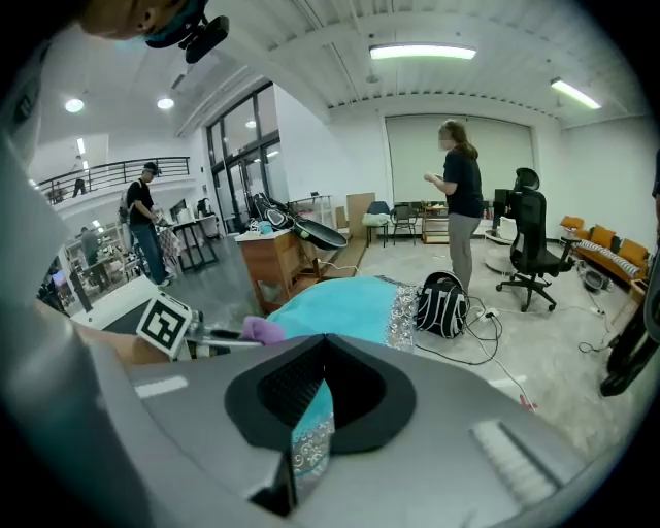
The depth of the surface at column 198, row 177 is 15.0 ft.
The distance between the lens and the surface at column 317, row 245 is 3.9 ft.
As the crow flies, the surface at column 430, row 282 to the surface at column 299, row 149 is 12.2 ft.
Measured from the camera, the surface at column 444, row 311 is 2.6 ft away.
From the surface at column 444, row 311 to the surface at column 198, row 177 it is 24.7 ft.
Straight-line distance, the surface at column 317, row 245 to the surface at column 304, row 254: 0.8 ft.
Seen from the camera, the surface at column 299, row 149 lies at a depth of 10.4 ft.
